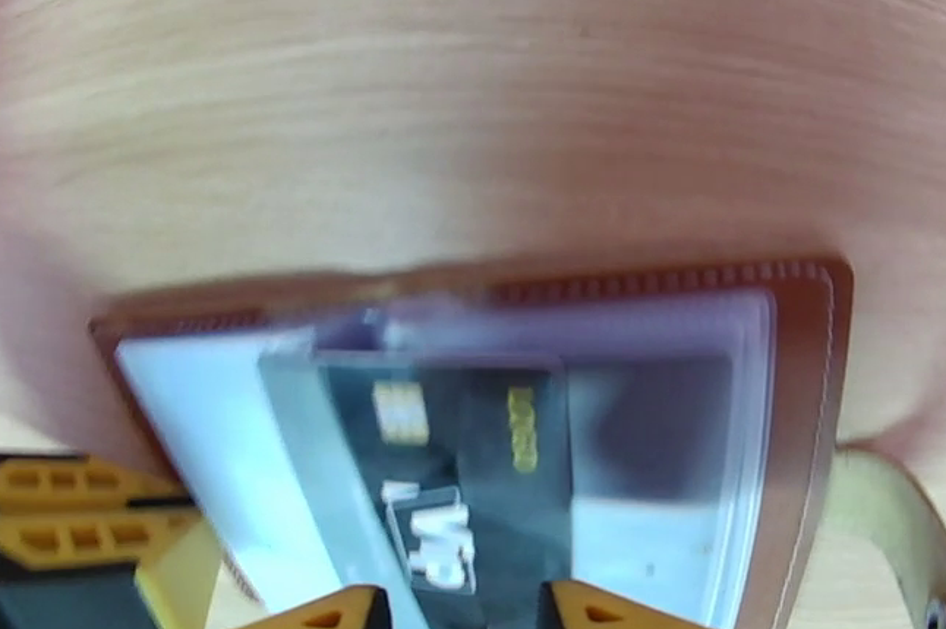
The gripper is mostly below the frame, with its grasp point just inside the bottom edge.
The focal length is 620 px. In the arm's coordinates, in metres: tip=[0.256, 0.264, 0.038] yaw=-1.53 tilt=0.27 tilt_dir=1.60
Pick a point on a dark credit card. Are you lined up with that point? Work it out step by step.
Dark credit card: at (464, 473)
Spot straight below the gripper: (498, 514)
Offset right in the picture ≈ -0.007 m
Offset up in the picture ≈ 0.009 m
Picture right, in the arm's axes = (cos(yaw), sin(yaw)) = (cos(-1.53), sin(-1.53)) = (0.041, -0.999)
Picture up, in the arm's axes = (-sin(yaw), cos(yaw)) = (0.999, 0.041)
Move = offset right · picture right + offset up · picture up = -0.007 · (0.041, -0.999) + 0.009 · (0.999, 0.041) = (0.009, 0.007) m
Goal = tip + move = (0.256, 0.264) + (0.009, 0.007) = (0.265, 0.271) m
Length of the move = √(0.009² + 0.007²) = 0.011 m
Lined up (within 0.02 m)? 0.011 < 0.02, so yes
